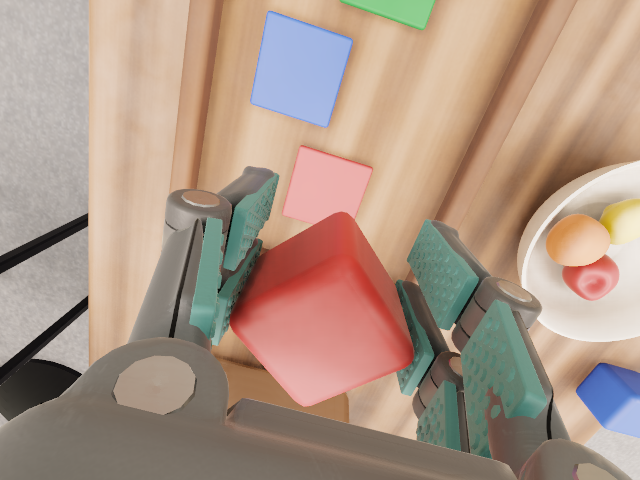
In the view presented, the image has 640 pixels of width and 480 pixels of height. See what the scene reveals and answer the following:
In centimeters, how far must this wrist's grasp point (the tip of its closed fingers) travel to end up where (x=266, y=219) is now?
3.2

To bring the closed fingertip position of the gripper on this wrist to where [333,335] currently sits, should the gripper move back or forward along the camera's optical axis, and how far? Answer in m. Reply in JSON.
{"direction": "back", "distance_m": 0.026}

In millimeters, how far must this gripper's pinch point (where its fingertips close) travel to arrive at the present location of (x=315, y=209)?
146

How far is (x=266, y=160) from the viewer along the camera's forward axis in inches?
10.26

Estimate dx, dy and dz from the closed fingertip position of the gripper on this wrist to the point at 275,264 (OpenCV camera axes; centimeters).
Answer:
(-2.2, -0.2, -1.0)

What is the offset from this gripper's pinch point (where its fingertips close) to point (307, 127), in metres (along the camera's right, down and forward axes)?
(-0.015, -0.095, 0.120)

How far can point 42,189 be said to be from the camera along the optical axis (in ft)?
3.56

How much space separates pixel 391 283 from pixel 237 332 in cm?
6.4

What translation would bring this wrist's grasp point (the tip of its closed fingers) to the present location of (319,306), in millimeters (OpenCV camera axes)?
(-6, 9, -31)

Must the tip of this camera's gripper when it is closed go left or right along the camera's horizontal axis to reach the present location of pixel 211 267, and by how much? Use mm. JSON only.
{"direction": "left", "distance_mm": 26}

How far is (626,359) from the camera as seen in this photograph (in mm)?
339

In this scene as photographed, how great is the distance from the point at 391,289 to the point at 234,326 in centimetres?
6.0

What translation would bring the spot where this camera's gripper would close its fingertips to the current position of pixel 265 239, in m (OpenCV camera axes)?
(-0.053, -0.011, 0.160)

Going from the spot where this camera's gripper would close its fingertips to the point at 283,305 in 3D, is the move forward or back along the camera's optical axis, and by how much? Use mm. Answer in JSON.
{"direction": "back", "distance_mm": 30}

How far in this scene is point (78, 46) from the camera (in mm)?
907

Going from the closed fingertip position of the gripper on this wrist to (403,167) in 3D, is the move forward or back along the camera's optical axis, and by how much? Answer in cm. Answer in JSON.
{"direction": "forward", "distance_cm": 12.9}

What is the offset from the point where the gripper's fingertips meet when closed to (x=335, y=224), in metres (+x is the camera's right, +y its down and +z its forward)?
(0.000, -0.016, -0.009)

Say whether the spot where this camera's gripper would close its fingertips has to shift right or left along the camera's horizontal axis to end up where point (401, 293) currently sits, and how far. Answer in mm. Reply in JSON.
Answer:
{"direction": "right", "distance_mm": 29}

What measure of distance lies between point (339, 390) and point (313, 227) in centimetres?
6.0

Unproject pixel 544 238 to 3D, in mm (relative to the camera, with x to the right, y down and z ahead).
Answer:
(189, -1, 278)
